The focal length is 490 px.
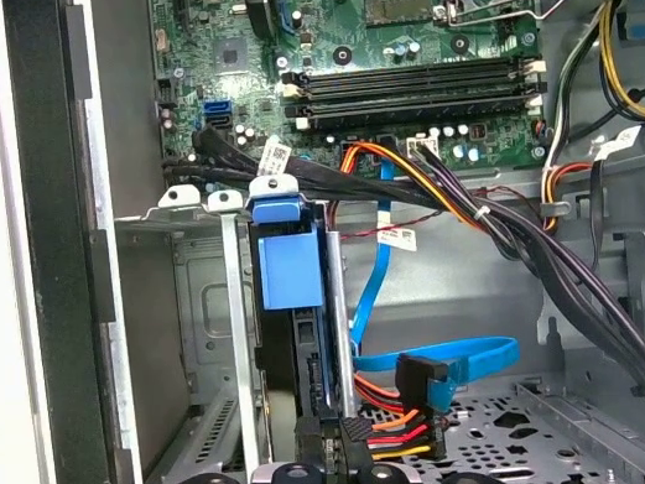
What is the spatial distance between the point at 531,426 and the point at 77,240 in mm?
254

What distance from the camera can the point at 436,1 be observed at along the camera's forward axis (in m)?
0.318

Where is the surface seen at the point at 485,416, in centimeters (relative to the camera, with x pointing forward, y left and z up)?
(29.7, -9.8, -10.5)

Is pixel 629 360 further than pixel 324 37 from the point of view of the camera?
No

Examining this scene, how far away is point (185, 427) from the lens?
11.28 inches

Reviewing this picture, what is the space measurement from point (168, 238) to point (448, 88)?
0.202 m

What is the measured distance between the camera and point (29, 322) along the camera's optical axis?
1.087ft

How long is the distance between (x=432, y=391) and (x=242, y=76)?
0.226 m

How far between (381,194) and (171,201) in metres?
0.125

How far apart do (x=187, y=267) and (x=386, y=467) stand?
0.238 m

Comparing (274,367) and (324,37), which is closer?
(274,367)

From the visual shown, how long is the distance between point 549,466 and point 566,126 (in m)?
0.202

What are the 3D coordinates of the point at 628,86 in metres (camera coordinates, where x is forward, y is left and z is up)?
(0.332, -0.201, 0.103)

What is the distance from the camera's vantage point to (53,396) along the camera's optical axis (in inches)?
6.20

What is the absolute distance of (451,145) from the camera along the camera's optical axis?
0.316 meters

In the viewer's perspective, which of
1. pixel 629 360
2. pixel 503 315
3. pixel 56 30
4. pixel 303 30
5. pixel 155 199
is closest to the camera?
pixel 56 30

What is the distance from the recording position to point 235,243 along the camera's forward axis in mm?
178

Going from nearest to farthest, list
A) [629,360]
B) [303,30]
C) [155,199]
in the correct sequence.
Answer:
[629,360], [155,199], [303,30]

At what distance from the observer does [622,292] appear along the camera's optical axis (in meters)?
0.326

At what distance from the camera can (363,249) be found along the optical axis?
0.336 meters

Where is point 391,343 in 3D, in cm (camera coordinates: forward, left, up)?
(33.8, -4.7, -7.0)

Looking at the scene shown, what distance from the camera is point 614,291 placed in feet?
1.070

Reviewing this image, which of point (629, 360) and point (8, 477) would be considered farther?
point (8, 477)
